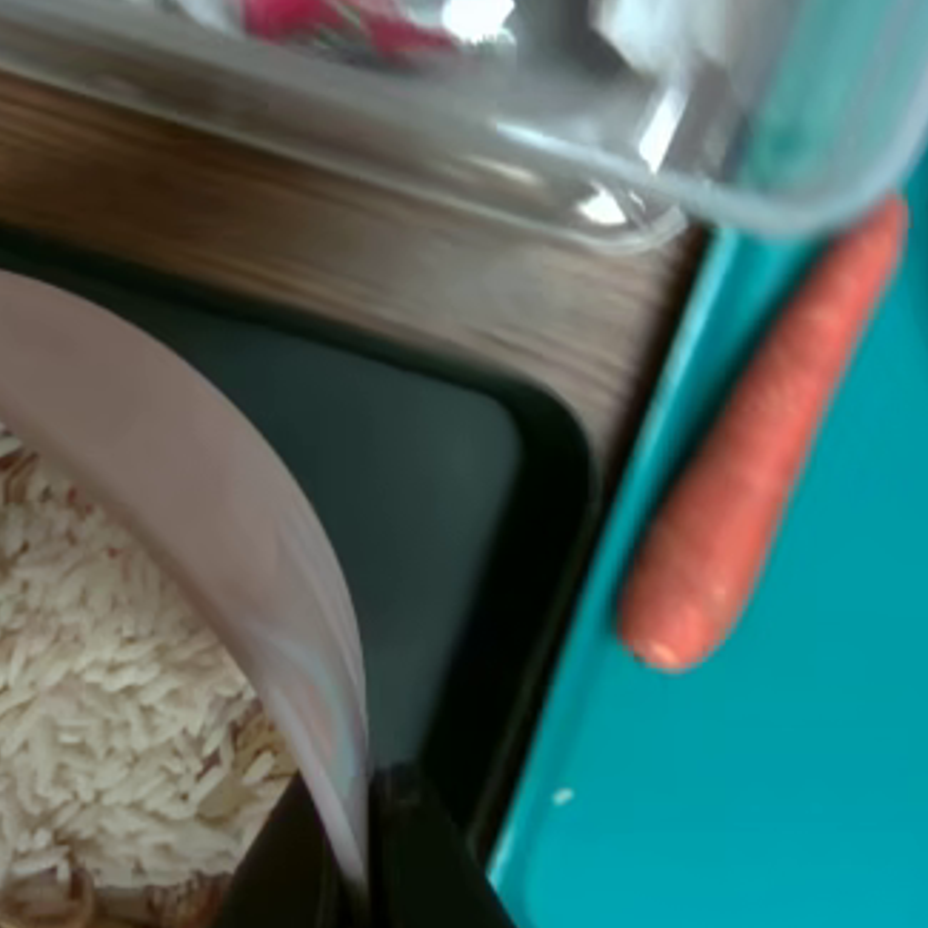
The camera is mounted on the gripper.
distance the orange carrot seen at [706, 543] to the teal tray seen at [863, 806]: 11.3 cm
the orange carrot long side: 11.8 cm
the orange carrot real width: 2.3 cm
the teal tray distance from lens: 27.4 cm
